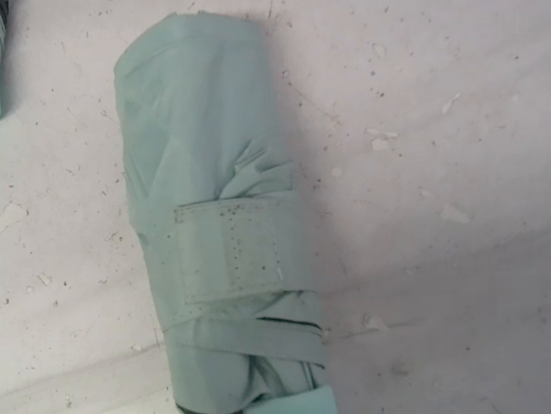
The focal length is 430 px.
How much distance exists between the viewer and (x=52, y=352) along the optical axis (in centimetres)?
17.8

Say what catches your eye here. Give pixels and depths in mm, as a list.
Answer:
- mint umbrella [224, 232]: 147 mm

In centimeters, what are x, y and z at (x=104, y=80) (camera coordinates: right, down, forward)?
(-8.5, -5.8, 20.5)

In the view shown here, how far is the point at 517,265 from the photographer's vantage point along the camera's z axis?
0.575ft

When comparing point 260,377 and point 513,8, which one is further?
point 513,8

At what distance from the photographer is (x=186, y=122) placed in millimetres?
161

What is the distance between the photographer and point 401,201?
18.3 cm

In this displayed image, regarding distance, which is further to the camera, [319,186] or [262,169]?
[319,186]

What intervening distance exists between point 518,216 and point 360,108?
2.62 inches

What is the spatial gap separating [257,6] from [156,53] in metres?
0.061

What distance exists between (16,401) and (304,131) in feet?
0.579

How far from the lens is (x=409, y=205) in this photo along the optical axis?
0.182 m

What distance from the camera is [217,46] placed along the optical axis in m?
0.168

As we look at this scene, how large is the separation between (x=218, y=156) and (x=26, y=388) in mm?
138

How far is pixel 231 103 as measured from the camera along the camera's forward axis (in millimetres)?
168

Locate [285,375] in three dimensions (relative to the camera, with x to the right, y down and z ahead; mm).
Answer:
(2, 52, 142)

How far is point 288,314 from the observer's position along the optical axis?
0.147m

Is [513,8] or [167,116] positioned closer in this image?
[167,116]
